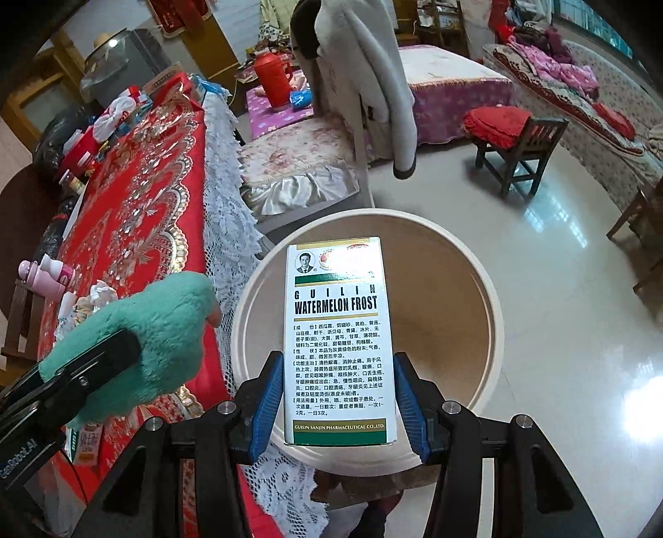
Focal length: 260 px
I'd like the distance from the camera to the surface at (x=323, y=431).

I'd say 9.9 centimeters.

I'd like the distance from the camera to the surface at (x=364, y=387).

I'd say 10.4 centimeters.

I'd like the distance from the camera to the surface at (x=371, y=387).

I'd say 10.3 centimeters.

I'd like the distance from the camera to the surface at (x=395, y=92).

I'd say 40.3 centimeters.

I'd like the distance from the camera to the surface at (x=333, y=134).

I'd say 72.4 centimeters.

I'd like the distance from the camera to the surface at (x=486, y=435).

I'd say 6.1 centimeters.

